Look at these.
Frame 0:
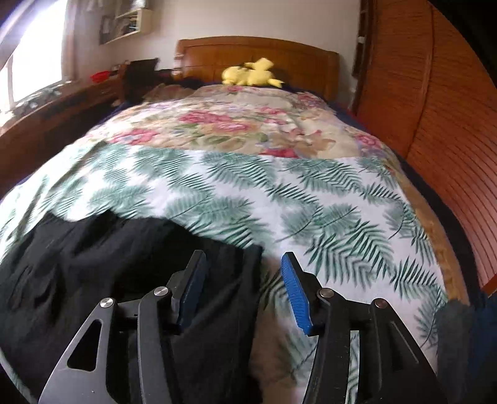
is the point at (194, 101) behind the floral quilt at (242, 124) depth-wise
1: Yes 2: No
1
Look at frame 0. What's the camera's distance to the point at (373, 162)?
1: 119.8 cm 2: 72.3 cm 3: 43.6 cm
3
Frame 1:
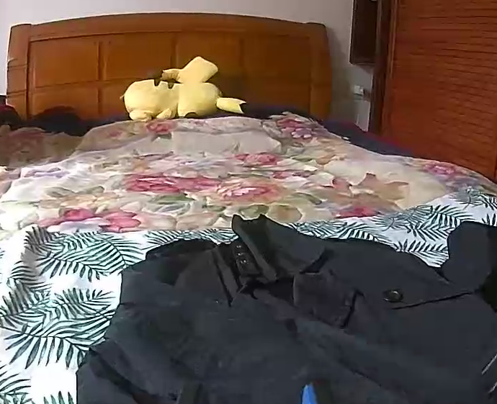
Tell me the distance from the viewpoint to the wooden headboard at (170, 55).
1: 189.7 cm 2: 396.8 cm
1
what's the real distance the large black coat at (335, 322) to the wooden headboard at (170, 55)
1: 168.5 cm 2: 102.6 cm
1
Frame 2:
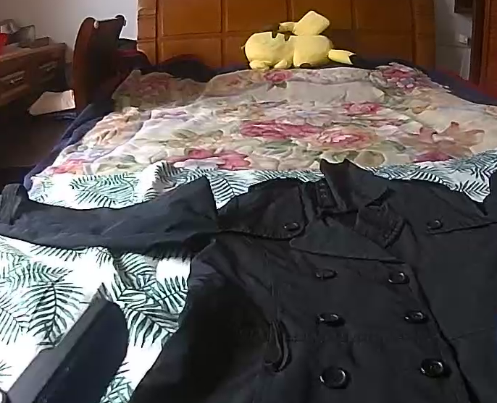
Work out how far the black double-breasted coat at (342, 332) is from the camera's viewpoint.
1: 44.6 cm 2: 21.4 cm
1
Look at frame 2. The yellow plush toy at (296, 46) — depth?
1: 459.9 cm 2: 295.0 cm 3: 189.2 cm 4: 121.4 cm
3
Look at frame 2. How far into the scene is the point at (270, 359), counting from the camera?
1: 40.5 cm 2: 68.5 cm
1
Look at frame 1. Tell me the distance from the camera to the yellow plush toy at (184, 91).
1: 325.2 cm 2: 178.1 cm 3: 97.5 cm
2
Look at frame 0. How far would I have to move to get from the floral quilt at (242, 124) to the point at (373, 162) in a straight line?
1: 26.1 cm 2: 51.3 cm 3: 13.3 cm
2
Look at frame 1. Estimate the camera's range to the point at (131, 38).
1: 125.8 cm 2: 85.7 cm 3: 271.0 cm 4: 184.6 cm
4
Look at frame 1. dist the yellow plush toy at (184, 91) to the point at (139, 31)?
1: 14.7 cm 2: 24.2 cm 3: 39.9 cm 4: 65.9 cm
3
